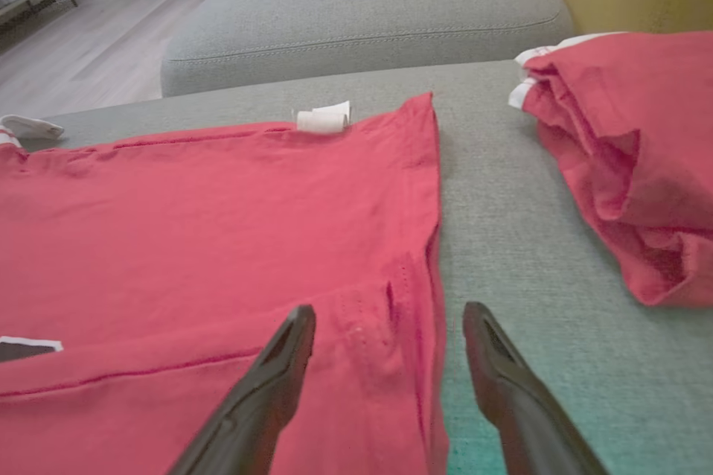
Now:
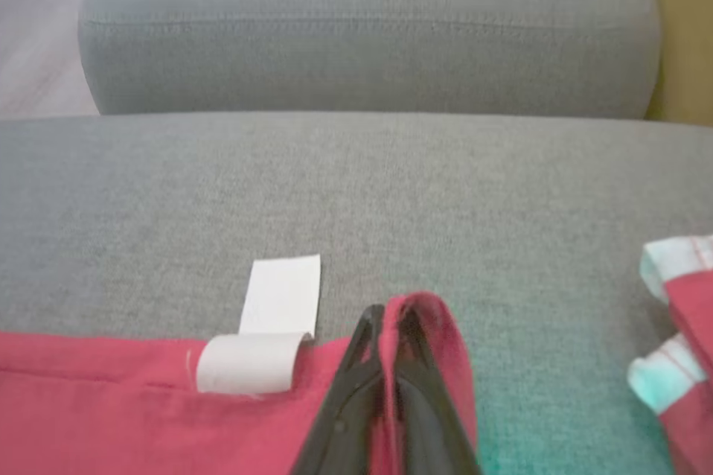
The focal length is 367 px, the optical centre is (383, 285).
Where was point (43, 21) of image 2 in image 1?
[99, 104]
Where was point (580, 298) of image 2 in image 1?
[492, 100]
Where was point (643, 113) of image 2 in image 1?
hidden
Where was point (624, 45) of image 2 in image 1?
[543, 35]
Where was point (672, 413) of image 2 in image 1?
[526, 102]
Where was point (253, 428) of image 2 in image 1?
[320, 150]
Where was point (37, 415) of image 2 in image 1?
[204, 162]
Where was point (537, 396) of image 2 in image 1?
[468, 130]
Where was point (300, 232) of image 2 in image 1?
[335, 99]
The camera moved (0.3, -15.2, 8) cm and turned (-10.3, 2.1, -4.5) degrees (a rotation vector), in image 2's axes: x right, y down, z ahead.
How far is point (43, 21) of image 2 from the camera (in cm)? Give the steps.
In image 1: (99, 104)
Lens distortion: too large to triangulate
Estimated depth ≈ 94.0 cm
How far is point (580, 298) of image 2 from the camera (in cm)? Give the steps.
In image 1: (492, 100)
Lens distortion: small
Corrected for the turn = (492, 100) rotated by (10.3, -2.1, 4.5) degrees = (507, 21)
Parallax in y = 21 - 298 = -277 px
Pixels from centre = 21 - 285 = -264 px
Depth = (focal length * move down - pixels from centre * move ahead) / parallax = (367 * (-15.2) - (-264) * 8) / (-277) = (-5578.4 - (-2112)) / (-277) = -3466.4 / (-277) = 12.5 cm
